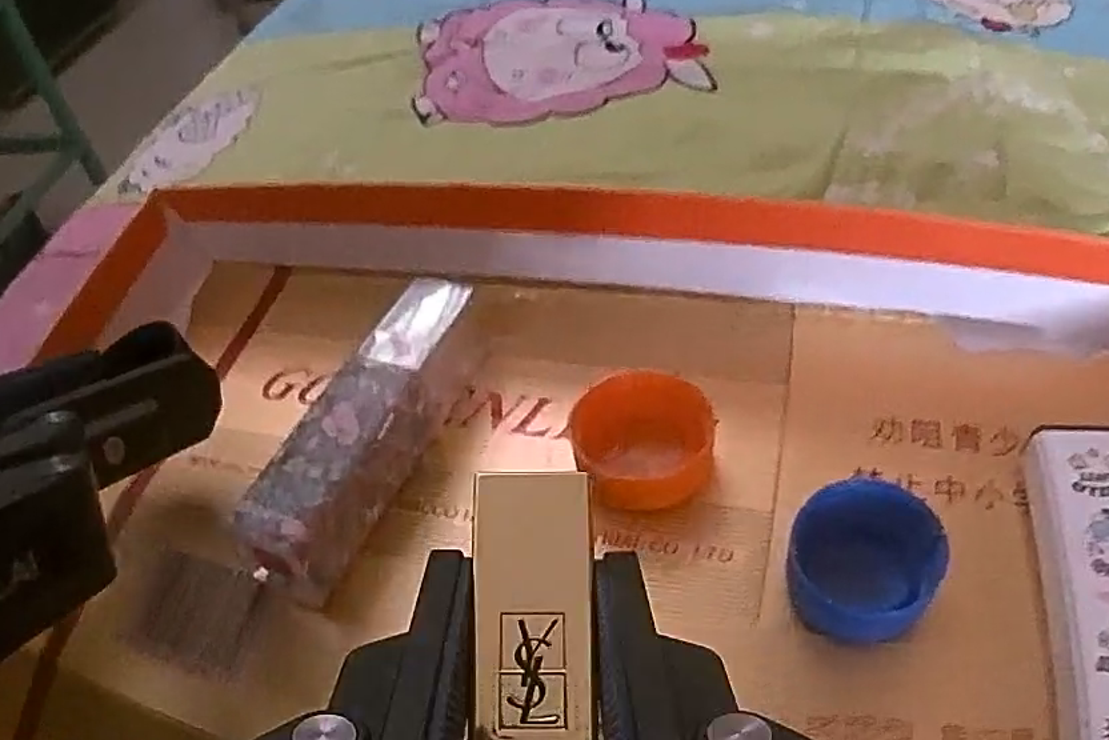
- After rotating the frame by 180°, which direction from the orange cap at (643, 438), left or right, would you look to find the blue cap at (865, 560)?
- Left
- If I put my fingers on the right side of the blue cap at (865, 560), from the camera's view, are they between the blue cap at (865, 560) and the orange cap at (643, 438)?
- No
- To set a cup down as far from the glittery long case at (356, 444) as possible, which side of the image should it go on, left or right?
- Right
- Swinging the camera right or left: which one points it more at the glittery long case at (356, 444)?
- Left
